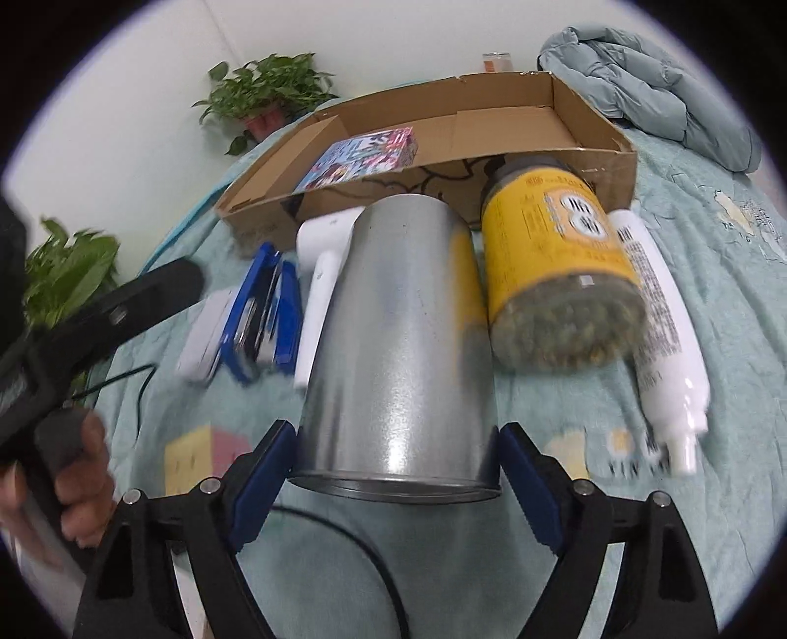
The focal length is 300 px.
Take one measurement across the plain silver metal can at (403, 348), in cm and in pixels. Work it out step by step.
Physical span: about 7.3 cm
Edge pixels: (319, 337), (492, 361)
Span in the image = sqrt((492 - 319)^2 + (361 - 337)^2) = 175 px
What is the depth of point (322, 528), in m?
0.140
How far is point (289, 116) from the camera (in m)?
0.793
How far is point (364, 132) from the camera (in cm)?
47.2
